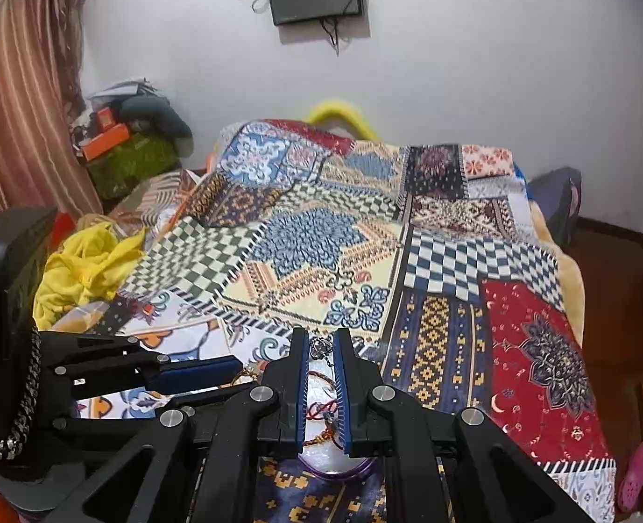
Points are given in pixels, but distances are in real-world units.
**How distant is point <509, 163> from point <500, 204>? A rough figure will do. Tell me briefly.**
Looks like 0.13 metres.

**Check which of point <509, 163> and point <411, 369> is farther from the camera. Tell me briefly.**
Point <509, 163>, by depth.

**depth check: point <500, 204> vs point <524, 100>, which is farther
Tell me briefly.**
Point <524, 100> sits farther back.

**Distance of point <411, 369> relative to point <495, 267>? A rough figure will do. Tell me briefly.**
Straight line: 0.18 metres.

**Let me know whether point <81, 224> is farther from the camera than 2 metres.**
no

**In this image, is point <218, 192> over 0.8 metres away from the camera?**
no

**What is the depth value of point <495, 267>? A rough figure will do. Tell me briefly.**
I'd estimate 0.30 metres.

